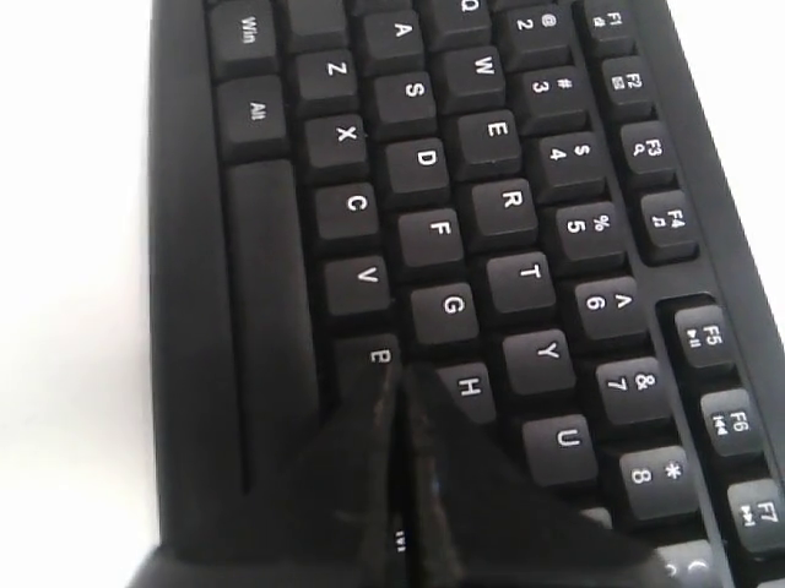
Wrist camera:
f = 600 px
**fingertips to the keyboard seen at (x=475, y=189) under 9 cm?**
Yes

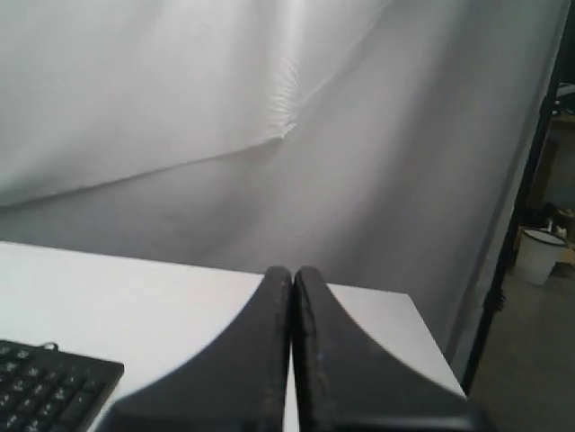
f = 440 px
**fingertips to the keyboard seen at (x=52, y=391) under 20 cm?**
No

